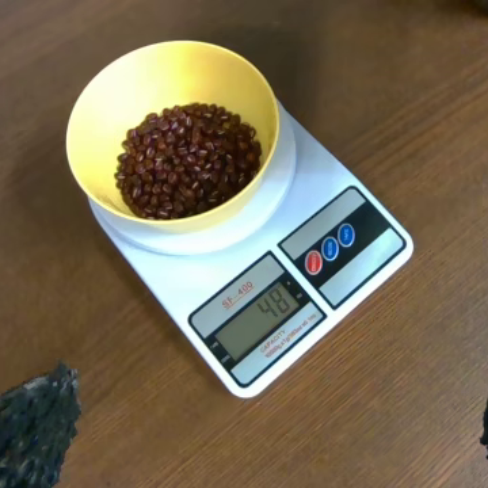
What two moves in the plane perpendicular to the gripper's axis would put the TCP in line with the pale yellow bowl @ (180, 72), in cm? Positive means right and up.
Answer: (-6.9, 4.8)
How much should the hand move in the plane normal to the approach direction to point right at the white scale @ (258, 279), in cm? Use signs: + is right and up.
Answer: (-1.9, -7.1)
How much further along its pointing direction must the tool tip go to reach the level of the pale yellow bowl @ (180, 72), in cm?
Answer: 23.0
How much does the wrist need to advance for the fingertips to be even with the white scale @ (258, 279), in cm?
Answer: 17.0
